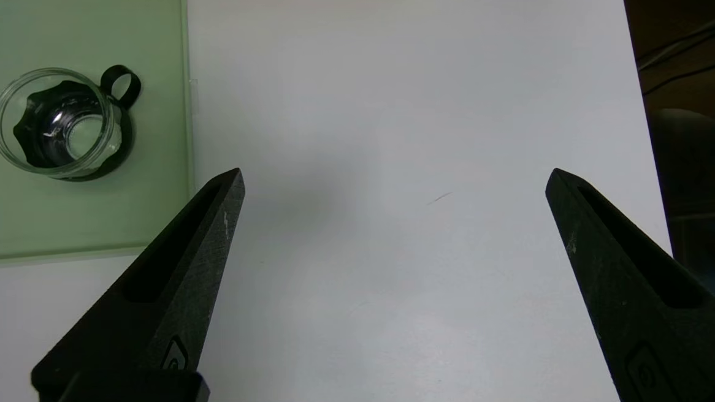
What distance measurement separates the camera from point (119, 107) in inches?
11.82

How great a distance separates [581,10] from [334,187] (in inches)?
11.43

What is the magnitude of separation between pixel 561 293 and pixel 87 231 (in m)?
0.387

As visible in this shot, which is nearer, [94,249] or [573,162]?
[94,249]

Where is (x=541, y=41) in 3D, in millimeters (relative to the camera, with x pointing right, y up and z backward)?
(171, 147, -364)

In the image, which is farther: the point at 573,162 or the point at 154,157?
the point at 573,162

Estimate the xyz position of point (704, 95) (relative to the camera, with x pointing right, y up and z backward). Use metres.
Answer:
(1.175, 0.359, -1.327)

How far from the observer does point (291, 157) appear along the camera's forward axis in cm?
33.2

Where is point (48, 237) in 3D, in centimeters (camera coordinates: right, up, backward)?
(-24.0, -2.8, -30.8)

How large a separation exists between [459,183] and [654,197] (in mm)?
178

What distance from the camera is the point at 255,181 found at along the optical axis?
327 mm

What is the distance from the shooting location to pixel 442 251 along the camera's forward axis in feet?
1.081

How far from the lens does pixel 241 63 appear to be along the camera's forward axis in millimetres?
340

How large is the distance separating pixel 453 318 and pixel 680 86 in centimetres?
151.6

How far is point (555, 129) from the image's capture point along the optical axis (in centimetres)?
35.3

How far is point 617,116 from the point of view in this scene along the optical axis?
0.359 meters

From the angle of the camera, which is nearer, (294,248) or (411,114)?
(294,248)

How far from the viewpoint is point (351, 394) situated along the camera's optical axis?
1.012 feet

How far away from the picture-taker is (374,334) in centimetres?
31.6

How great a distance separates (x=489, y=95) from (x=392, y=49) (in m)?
0.096

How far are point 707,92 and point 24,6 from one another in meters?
1.789
